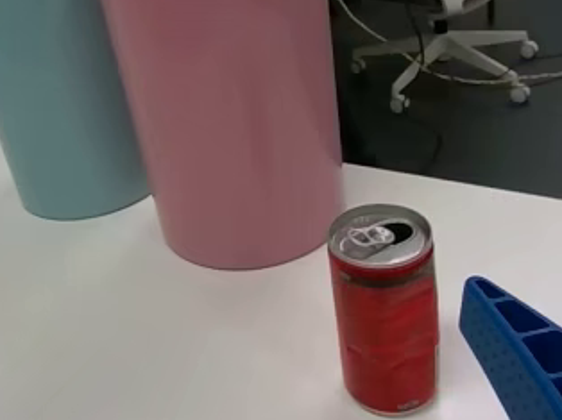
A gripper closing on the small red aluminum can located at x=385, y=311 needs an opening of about 0.051 m.
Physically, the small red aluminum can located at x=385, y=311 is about 0.112 m in length.
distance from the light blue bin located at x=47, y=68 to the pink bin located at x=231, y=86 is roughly 0.175 m
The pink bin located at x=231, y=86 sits 0.445 m from the camera.
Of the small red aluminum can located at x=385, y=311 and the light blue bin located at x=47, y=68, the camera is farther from the light blue bin.
